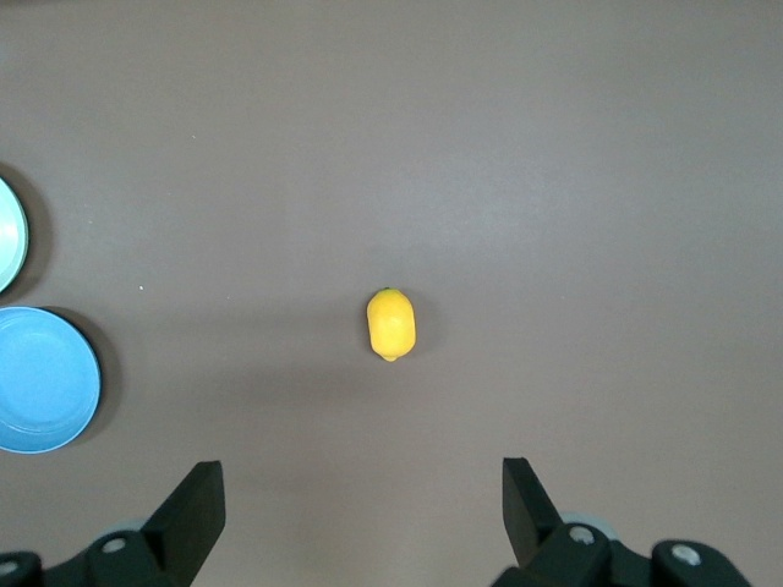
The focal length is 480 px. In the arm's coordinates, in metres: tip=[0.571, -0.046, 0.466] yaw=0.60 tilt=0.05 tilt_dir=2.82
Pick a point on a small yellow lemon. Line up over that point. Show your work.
Small yellow lemon: pixel (392, 323)
Where the gripper would land: (393, 319)
Offset right in the image ≈ -0.002 m
Offset up in the image ≈ -0.005 m
Image right, in the arm's axes = (cos(yaw), sin(yaw)) = (cos(0.60), sin(0.60)) = (0.825, 0.565)
Image up, in the arm's axes = (-sin(yaw), cos(yaw)) = (-0.565, 0.825)
Move = offset right × image right + offset up × image up = -0.002 × (0.825, 0.565) + (-0.005) × (-0.565, 0.825) = (0.001, -0.005) m
New position = tip + move = (0.571, -0.046) + (0.001, -0.005) = (0.572, -0.051) m
Length of the move = √(0.001² + (-0.005)²) = 0.005 m
Lined up before moving (within 0.02 m)? 0.005 < 0.02, so yes
